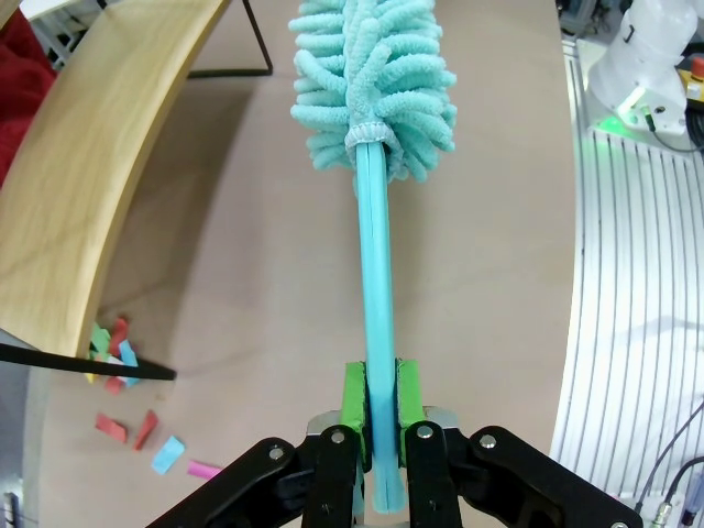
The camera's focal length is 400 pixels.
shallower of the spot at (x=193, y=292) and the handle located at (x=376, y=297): The handle located at (x=376, y=297)
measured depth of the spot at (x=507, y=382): 36.0 centimeters
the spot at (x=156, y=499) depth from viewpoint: 35.1 centimeters
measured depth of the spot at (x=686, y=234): 51.3 centimeters
